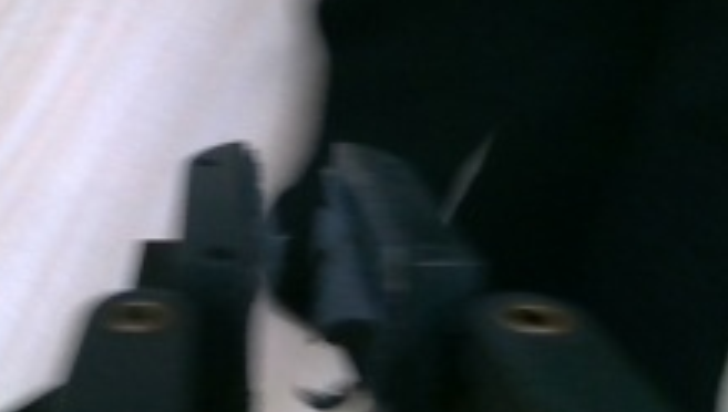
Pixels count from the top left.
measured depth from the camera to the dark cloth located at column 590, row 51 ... 239 mm
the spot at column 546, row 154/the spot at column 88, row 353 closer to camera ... the spot at column 88, row 353
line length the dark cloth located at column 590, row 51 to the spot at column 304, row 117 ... 92 mm
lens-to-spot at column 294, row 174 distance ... 219 mm
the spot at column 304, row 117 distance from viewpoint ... 226 mm
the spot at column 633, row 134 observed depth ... 233 mm
